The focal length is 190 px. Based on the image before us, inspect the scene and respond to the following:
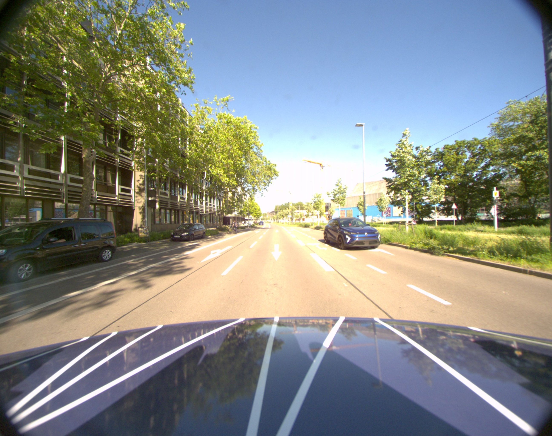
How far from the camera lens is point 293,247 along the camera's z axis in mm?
11737

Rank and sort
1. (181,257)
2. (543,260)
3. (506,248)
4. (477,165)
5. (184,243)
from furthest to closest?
(477,165)
(184,243)
(181,257)
(506,248)
(543,260)

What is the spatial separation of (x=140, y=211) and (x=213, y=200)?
813 inches

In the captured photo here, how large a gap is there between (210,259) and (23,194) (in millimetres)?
14071

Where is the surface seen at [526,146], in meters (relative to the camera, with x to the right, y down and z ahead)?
(32.32, -9.56, 25.14)

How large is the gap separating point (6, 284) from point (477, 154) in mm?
54937

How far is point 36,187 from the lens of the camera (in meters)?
13.0

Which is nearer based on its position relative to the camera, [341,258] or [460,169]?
[341,258]

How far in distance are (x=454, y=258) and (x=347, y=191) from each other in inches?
642

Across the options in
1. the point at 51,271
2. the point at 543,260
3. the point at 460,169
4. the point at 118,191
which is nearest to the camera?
the point at 543,260

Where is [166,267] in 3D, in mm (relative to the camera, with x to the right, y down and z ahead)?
(-4350, 1847, 7649)

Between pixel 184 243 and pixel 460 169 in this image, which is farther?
pixel 460 169

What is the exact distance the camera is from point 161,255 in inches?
415

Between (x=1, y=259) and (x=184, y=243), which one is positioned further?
(x=184, y=243)

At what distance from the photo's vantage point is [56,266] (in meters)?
6.44

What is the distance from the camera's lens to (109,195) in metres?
18.8

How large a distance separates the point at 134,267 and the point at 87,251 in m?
1.79

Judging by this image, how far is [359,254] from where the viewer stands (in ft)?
28.7

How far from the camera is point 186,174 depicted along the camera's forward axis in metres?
17.4

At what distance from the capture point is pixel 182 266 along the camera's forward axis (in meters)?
7.69

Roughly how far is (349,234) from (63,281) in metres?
11.0

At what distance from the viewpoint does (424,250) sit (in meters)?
8.07

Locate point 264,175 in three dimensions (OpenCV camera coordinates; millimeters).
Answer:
(-1957, -6696, 29275)
